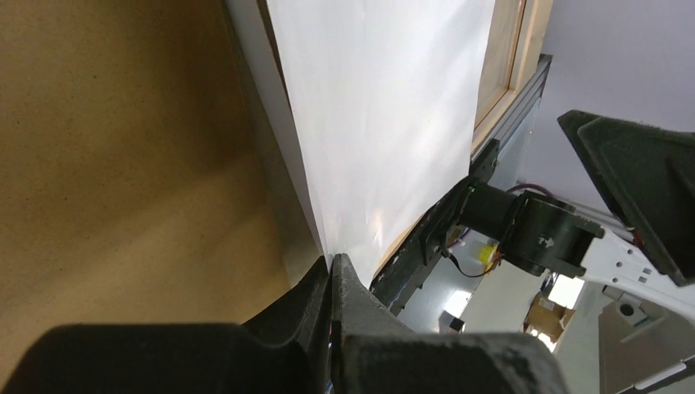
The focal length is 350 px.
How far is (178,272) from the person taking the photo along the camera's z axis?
15.9 centimetres

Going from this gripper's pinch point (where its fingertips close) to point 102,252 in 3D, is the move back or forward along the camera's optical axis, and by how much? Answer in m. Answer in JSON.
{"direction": "back", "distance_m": 0.019}

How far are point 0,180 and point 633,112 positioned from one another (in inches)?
27.93

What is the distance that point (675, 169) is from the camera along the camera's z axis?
15.3 cm

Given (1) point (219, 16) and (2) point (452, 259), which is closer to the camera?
(1) point (219, 16)

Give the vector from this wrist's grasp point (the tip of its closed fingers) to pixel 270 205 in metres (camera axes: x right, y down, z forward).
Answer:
(-0.037, -0.022, 0.041)

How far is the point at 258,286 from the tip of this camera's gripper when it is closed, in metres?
0.08

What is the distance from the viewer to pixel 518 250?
1.311 feet

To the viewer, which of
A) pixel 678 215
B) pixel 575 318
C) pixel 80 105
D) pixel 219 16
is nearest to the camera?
pixel 80 105

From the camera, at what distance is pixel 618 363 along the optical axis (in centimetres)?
65.5

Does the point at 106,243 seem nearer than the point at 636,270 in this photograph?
Yes

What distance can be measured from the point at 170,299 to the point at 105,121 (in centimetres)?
8.6

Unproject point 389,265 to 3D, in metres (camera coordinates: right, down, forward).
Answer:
(0.040, 0.070, 0.380)

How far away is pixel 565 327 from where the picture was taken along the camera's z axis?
2438 mm

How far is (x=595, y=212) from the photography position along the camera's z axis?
0.69m

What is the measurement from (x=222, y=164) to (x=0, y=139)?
71mm

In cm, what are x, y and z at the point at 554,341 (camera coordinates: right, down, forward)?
(140.2, 97.5, 242.5)

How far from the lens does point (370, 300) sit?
0.09 m

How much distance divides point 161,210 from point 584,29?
61.0 centimetres

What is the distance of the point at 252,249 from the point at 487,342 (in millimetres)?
175

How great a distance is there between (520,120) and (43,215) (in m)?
0.60

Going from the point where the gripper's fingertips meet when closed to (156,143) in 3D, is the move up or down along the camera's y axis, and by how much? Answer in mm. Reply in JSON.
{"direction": "up", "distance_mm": 46}

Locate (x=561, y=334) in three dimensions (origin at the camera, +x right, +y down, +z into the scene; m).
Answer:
(1.474, 0.943, 2.460)

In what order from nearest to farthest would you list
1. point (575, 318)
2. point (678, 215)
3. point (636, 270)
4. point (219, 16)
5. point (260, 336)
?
point (260, 336) < point (219, 16) < point (678, 215) < point (636, 270) < point (575, 318)

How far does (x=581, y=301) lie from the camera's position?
2518 mm

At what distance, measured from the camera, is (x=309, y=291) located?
0.321 ft

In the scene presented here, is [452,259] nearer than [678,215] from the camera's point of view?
No
